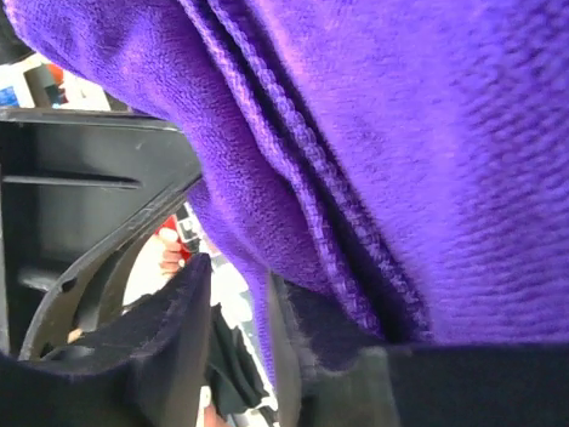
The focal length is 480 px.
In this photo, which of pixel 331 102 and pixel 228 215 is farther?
pixel 228 215

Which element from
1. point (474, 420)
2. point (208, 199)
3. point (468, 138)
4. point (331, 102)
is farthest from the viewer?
point (208, 199)

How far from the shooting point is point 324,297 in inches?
4.19

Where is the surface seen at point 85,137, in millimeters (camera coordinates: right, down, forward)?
(-69, -26, 161)

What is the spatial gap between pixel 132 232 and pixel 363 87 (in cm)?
11.4

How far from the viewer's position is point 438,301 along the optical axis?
8.3cm

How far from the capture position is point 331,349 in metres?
0.077

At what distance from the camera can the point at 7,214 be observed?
0.549 ft

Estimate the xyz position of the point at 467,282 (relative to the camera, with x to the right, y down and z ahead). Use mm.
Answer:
(28, 11, 76)

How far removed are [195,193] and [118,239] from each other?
3.6 centimetres

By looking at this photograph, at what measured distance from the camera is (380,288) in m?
0.096

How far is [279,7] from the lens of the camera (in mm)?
89

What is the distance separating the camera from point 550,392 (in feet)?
0.109

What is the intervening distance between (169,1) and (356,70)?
6.2 centimetres

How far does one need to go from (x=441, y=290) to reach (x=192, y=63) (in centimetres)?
7.2

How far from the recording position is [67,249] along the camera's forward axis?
0.174 meters

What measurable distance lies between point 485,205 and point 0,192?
16.0cm

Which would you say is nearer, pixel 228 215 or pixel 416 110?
pixel 416 110

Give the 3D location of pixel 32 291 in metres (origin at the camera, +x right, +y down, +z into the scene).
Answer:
(-0.098, 0.030, 0.180)

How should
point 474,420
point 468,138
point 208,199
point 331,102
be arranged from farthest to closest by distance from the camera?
point 208,199 > point 331,102 > point 468,138 > point 474,420

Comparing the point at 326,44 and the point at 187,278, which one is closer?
the point at 326,44

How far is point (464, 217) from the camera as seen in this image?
0.234 ft

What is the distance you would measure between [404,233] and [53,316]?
0.147m
